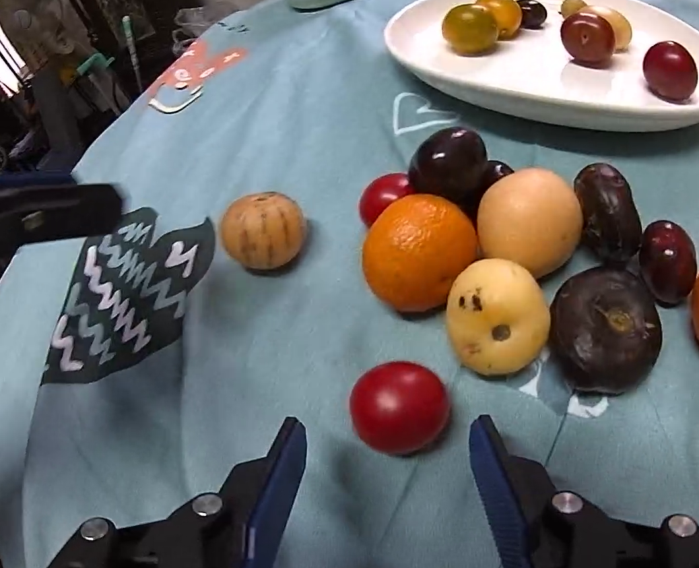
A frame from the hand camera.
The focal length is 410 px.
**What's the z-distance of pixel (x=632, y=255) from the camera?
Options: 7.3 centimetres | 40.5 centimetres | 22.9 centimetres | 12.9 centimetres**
12.9 centimetres

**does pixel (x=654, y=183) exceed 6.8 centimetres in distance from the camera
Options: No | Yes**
Yes

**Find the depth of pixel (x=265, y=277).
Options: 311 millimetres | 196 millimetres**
196 millimetres

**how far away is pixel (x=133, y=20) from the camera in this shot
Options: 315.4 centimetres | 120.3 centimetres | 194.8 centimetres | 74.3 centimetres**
120.3 centimetres

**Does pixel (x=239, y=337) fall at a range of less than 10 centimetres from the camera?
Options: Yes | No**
No

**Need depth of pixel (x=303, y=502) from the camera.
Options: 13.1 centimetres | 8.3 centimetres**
13.1 centimetres

